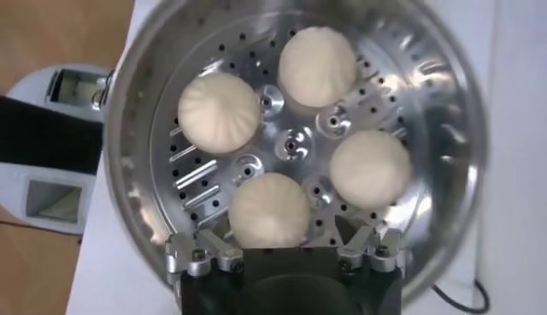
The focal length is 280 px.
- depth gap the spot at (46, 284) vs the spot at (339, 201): 81 centimeters.
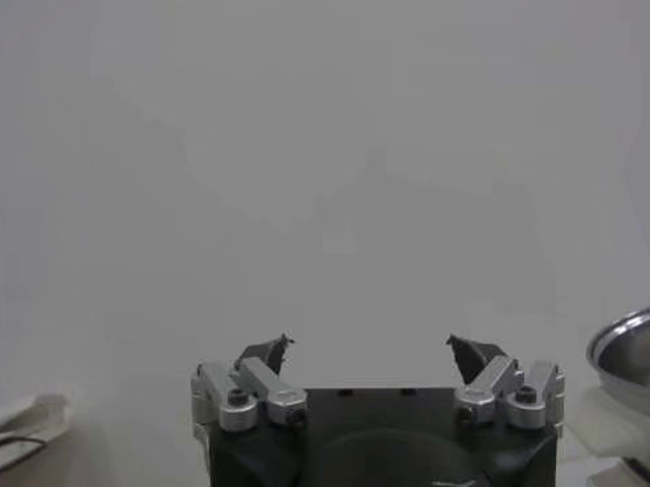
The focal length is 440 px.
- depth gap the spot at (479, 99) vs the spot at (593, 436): 29 centimeters.
